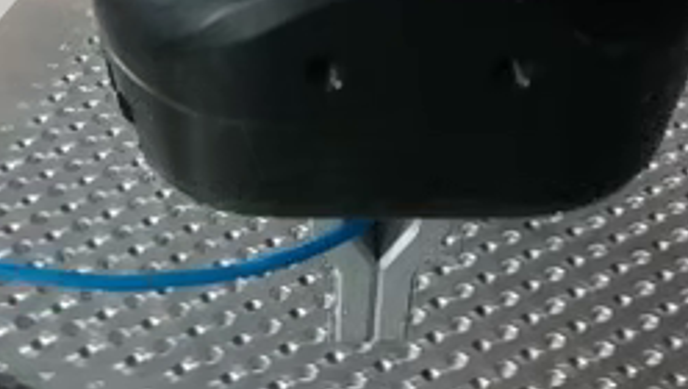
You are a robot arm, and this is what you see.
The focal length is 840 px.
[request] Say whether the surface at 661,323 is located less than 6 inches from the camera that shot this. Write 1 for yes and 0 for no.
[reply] 0
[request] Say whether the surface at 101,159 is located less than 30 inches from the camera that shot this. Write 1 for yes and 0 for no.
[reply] 1
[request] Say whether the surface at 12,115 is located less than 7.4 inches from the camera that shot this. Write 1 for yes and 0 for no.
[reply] 0
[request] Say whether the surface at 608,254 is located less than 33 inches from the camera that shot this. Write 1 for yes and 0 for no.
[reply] 1
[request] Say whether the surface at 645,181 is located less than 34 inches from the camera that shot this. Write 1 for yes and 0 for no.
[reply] 1
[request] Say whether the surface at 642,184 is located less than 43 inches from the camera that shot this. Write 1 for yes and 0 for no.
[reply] 1
